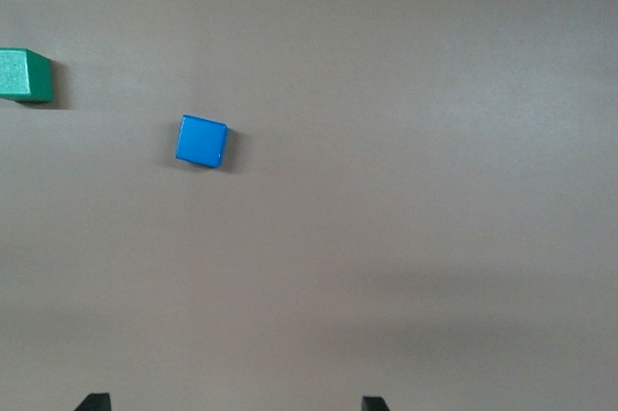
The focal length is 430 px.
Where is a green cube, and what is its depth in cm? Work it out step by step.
Position in the image: (19, 74)
Endpoints: (16, 100), (18, 49)
Apparent span = sqrt((18 - 16)**2 + (100 - 49)**2) = 51 px
Real span ~ 5.4 cm
Depth = focal length * real span / apparent span = 430 * 5.4 / 51 = 45.5 cm
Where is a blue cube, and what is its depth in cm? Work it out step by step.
Position in the image: (201, 141)
Endpoints: (178, 136), (224, 147)
Apparent span = sqrt((224 - 178)**2 + (147 - 136)**2) = 47 px
Real span ~ 5.3 cm
Depth = focal length * real span / apparent span = 430 * 5.3 / 47 = 48.5 cm
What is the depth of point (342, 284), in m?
0.566
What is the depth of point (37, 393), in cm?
59.3
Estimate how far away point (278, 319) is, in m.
0.575
